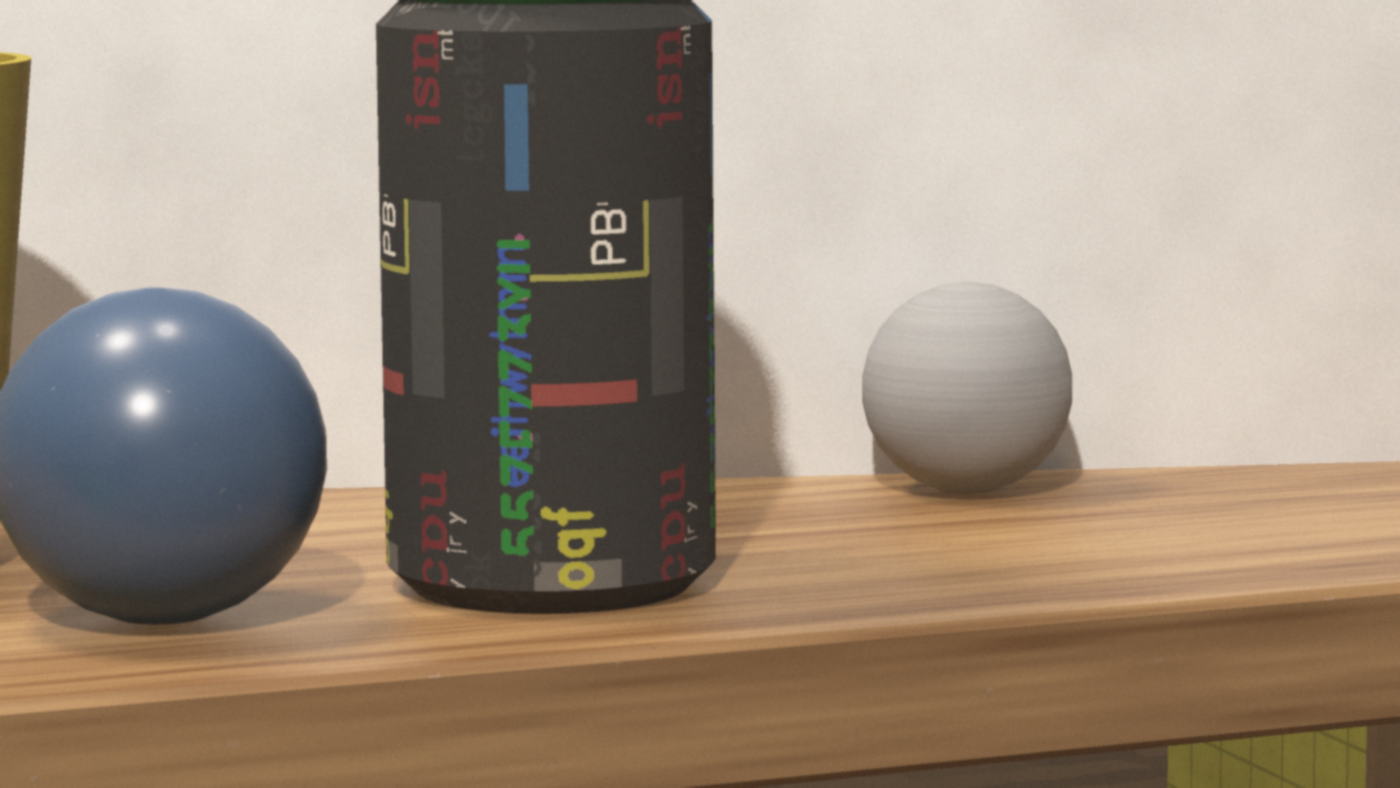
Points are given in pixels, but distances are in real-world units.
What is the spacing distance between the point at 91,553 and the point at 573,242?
11.1cm

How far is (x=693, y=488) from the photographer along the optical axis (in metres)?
0.78

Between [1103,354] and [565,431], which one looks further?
[1103,354]

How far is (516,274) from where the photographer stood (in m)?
0.76

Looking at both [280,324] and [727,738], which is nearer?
[727,738]

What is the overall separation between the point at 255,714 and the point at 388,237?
4.38 inches

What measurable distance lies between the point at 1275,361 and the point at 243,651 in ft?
1.01

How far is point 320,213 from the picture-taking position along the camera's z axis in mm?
911

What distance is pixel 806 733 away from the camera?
75.7 centimetres

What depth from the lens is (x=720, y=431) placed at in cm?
92.9

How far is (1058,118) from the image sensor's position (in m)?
0.93

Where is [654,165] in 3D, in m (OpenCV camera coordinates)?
(-0.009, -0.045, 0.764)

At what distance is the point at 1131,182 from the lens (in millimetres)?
930

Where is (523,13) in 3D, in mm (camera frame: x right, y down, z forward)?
(-34, -74, 754)

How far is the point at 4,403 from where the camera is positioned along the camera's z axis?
29.56 inches

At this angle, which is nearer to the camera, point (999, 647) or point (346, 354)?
point (999, 647)

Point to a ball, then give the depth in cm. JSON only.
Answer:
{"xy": [967, 387], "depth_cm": 88.1}

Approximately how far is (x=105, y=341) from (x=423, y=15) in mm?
90
